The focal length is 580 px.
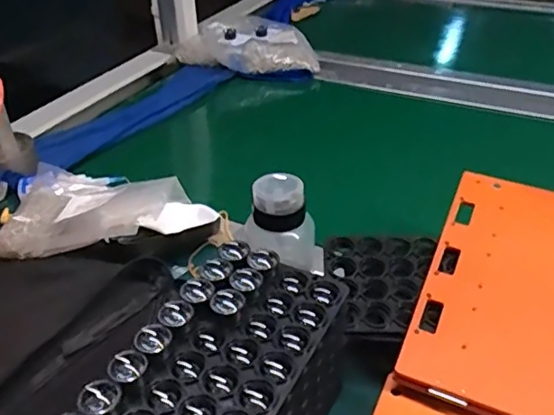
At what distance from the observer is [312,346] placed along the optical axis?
357 millimetres

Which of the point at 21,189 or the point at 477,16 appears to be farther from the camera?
the point at 477,16

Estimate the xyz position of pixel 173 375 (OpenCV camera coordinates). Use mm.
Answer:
(-61, 99, 339)

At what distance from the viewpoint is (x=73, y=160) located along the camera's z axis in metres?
0.745

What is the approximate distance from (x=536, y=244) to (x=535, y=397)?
0.142 m

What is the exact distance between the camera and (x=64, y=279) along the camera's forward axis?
508mm

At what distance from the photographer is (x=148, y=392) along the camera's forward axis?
0.331 metres

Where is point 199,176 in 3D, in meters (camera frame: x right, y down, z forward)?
(-0.147, -0.059, 1.098)

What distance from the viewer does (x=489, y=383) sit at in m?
0.389

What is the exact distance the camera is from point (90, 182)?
672mm

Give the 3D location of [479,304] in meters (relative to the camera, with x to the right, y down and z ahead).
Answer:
(0.153, 0.073, 0.436)

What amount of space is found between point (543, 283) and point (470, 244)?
2.46 inches

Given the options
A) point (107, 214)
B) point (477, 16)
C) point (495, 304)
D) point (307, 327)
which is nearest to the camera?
point (307, 327)

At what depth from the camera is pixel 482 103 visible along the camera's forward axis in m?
0.876

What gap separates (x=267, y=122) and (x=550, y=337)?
0.674 metres

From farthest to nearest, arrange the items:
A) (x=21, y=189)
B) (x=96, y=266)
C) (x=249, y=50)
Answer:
1. (x=249, y=50)
2. (x=21, y=189)
3. (x=96, y=266)

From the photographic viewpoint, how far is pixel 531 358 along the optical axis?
0.402 metres

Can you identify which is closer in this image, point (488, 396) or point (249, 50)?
point (488, 396)

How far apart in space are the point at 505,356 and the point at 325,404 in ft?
0.432

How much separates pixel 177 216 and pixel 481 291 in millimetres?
303

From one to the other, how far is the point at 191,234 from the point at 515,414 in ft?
1.067

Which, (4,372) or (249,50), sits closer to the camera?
(4,372)

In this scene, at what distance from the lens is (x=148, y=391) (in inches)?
13.05
